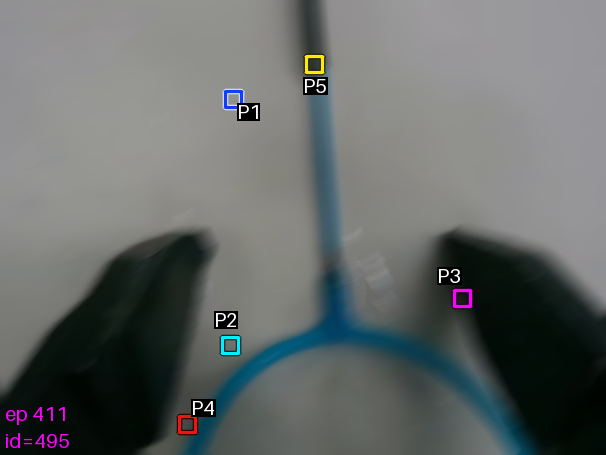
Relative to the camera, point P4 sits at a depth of 0.092 meters.
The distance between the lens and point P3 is 0.086 meters.
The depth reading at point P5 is 0.108 meters.
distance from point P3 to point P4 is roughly 0.073 meters
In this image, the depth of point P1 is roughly 0.112 meters.
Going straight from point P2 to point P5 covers 0.081 meters.
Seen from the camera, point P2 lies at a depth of 0.097 meters.
